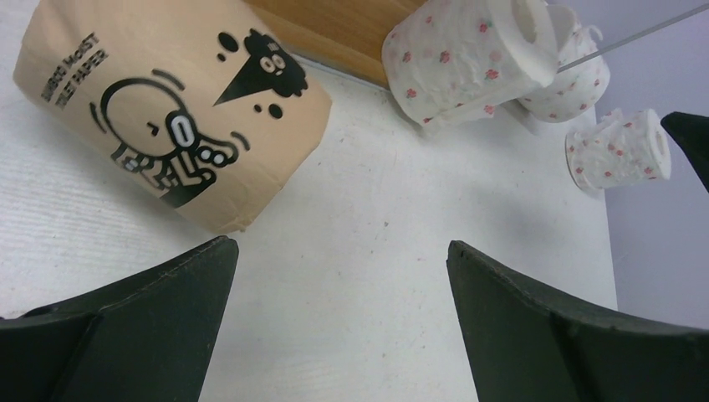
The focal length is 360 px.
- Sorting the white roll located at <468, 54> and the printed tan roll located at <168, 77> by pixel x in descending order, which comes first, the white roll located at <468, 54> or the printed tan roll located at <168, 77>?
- The white roll
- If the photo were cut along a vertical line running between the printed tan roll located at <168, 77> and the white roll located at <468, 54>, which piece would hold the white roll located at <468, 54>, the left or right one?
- Right
